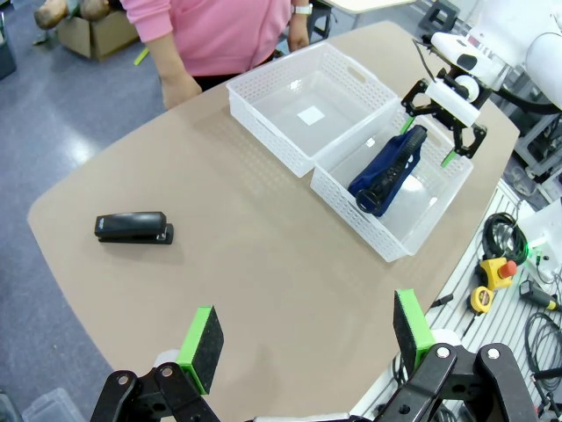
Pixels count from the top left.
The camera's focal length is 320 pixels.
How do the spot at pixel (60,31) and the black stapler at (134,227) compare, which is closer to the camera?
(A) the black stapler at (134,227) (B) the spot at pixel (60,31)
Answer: (A)
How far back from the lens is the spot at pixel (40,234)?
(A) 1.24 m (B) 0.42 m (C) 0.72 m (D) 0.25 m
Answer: (B)
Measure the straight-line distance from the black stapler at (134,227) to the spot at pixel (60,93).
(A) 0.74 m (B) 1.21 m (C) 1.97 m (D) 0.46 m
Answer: (C)
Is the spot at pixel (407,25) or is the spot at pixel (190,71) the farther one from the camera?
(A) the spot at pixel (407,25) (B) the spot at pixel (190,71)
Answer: (A)
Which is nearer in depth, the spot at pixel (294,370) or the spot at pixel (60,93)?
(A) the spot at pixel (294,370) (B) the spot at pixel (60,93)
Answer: (A)
